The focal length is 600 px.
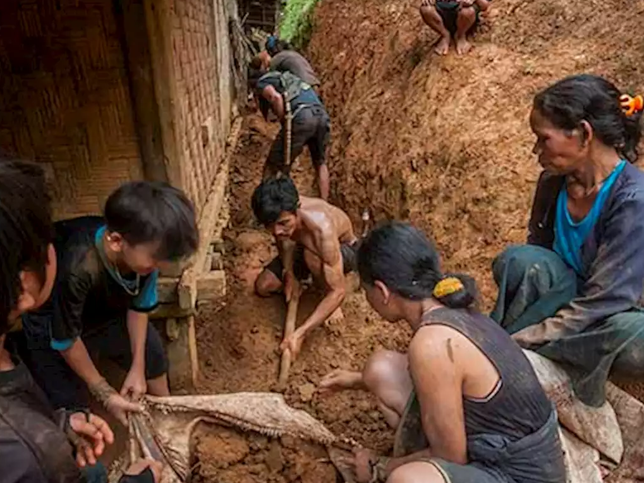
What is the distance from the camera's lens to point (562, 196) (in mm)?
2461

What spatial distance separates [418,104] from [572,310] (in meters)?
2.91

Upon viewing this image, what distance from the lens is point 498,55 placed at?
467cm

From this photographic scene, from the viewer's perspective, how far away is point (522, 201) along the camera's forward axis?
3.76 metres

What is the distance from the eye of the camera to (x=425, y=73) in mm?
5020

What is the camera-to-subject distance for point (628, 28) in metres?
4.47

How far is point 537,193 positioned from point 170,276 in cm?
168

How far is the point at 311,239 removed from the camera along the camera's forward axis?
3.48m

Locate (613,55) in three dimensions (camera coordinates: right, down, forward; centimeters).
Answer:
(206, -131, 432)

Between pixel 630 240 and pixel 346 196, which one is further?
pixel 346 196

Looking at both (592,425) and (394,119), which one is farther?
(394,119)

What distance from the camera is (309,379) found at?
320cm

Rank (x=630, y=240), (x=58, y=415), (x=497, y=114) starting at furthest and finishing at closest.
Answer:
(x=497, y=114) → (x=630, y=240) → (x=58, y=415)

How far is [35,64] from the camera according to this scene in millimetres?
2442

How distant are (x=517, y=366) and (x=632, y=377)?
73 cm

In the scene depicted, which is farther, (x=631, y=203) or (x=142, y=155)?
(x=142, y=155)

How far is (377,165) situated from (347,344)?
1.88 meters

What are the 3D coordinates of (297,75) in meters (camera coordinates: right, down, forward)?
(-0.24, -1.60, 5.78)

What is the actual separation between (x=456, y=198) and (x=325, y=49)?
467 centimetres

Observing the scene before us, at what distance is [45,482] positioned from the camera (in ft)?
3.59

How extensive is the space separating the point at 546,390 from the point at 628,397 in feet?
1.12

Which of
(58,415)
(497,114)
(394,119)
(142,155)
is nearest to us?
(58,415)

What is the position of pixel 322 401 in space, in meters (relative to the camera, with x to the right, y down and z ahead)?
(0.00, 0.79, 2.95)
